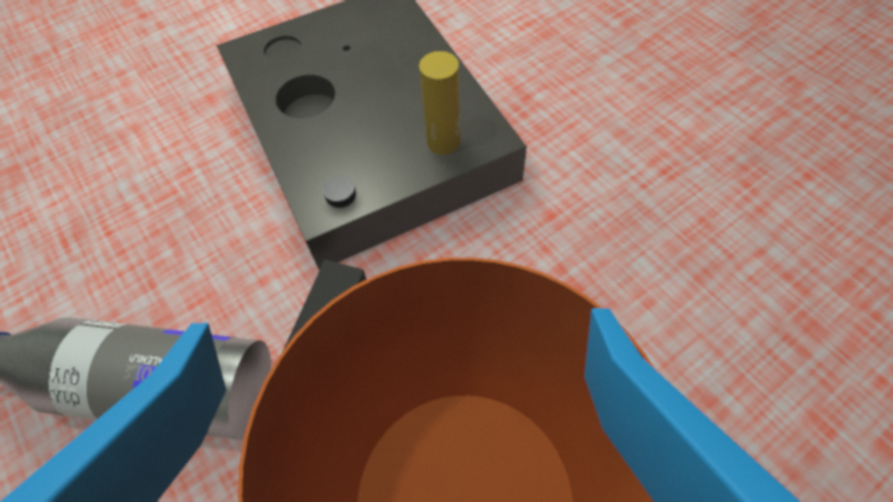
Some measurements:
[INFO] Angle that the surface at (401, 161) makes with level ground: 0°
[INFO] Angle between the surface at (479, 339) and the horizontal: 80°
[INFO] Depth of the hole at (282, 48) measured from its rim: 4 millimetres
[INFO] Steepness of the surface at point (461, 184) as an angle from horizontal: 90°
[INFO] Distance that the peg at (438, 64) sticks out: 70 millimetres
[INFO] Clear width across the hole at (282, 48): 30 millimetres
